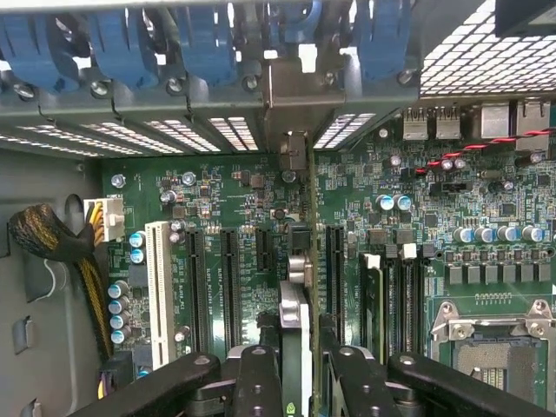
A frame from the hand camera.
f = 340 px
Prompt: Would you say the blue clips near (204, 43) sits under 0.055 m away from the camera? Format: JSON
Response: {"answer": false}

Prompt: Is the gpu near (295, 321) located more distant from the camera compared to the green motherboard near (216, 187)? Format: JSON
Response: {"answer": false}

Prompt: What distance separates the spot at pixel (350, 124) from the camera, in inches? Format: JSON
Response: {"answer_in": 4.9}

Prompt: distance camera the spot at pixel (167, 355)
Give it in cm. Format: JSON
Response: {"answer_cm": 19.5}

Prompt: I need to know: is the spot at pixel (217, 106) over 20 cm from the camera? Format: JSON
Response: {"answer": false}

